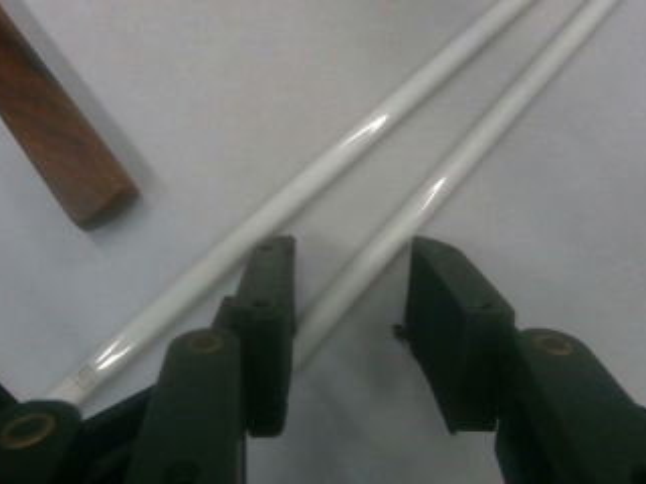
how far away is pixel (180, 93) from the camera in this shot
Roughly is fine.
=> Roughly 0.11 meters.
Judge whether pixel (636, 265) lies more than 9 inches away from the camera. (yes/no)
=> No.
